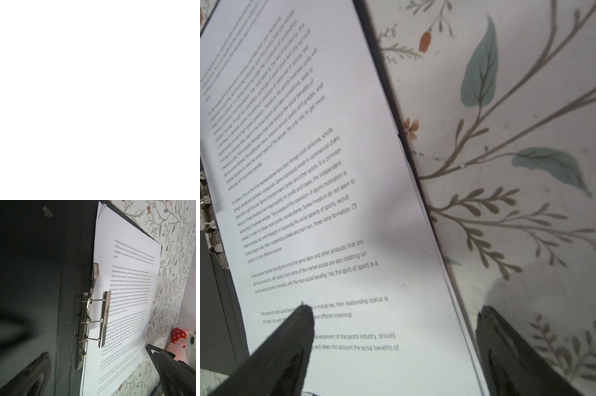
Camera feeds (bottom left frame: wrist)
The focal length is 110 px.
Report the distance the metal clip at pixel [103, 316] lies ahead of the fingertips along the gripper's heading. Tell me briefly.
Something like 4.9 cm.

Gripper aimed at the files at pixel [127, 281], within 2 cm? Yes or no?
No.

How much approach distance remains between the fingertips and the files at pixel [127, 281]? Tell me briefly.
Roughly 12.2 cm.

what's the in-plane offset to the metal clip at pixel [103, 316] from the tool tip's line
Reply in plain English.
0.1 cm left and 0.4 cm up in the end effector's frame.

